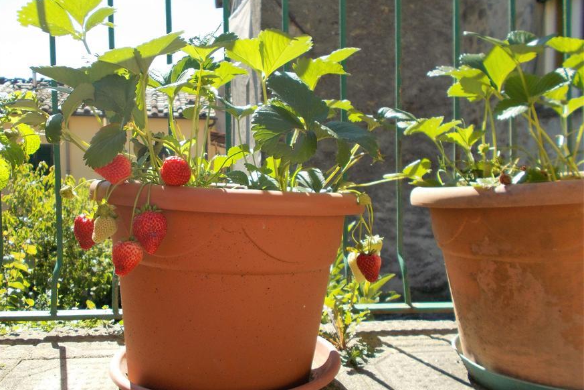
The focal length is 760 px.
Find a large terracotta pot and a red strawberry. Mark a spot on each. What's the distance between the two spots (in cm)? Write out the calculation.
Large terracotta pot: pixel (229, 288), depth ≈ 80.7 cm
Red strawberry: pixel (150, 228), depth ≈ 76.5 cm
Difference in the image plane ≈ 10.3 cm
Depth difference = 80.7 - 76.5 = 4.2 cm
Total distance = sqrt(difference in the image plane^2 + depth difference^2) = sqrt(10.3^2 + 4.2^2) = 11.1 cm
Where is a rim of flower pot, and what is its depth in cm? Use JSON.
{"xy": [233, 200], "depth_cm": 78.2}
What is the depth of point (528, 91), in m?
0.880
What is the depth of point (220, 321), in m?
0.812
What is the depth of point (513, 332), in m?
0.897
